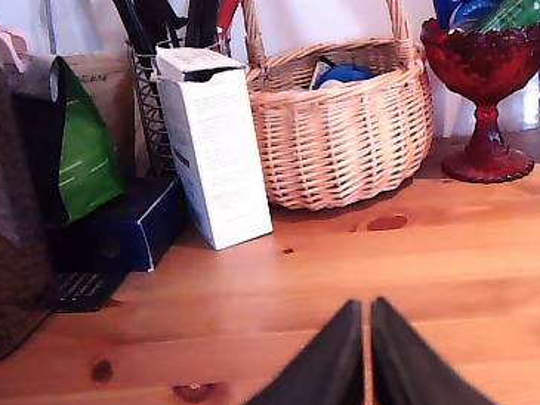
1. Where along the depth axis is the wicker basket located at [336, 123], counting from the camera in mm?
517 millimetres or so.
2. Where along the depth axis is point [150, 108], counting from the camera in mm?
577 millimetres or so.
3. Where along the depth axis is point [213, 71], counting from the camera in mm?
467 millimetres or so.
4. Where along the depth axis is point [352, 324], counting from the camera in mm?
119 millimetres or so.
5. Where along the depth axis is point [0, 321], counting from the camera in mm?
433 millimetres or so.
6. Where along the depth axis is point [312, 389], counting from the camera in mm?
95 millimetres or so.
